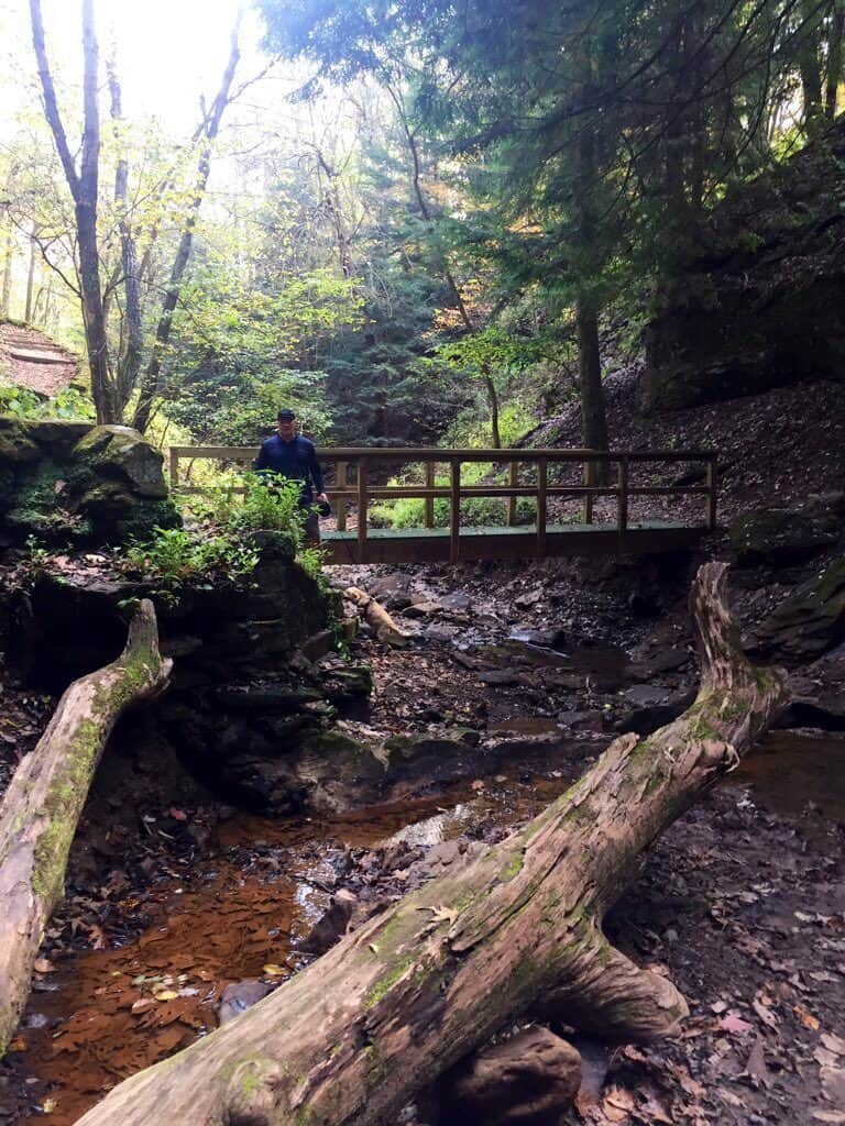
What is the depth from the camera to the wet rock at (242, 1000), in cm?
335.2
